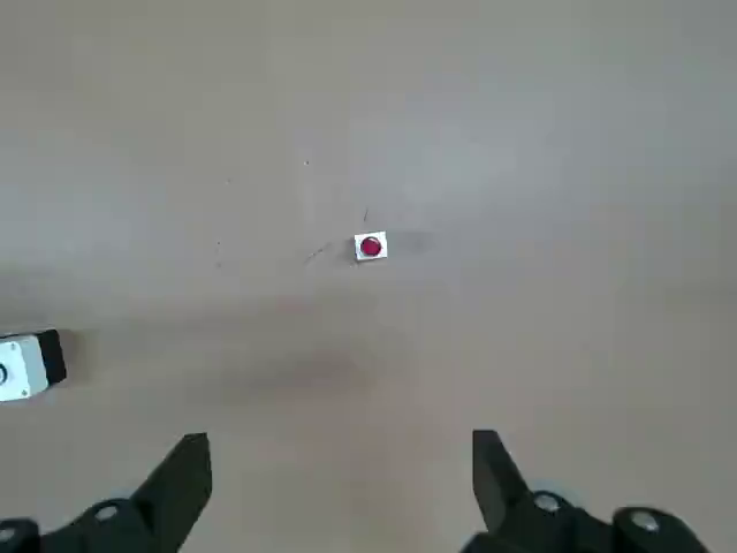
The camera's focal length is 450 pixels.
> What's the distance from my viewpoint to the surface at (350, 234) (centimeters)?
57.5 cm.
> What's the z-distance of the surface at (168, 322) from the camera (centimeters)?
59.4 cm.
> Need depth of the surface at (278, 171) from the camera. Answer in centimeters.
56.6 cm.
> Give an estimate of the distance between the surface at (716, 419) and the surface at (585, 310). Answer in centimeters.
23.7 cm.
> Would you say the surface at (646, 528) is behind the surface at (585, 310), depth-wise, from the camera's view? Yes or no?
No.
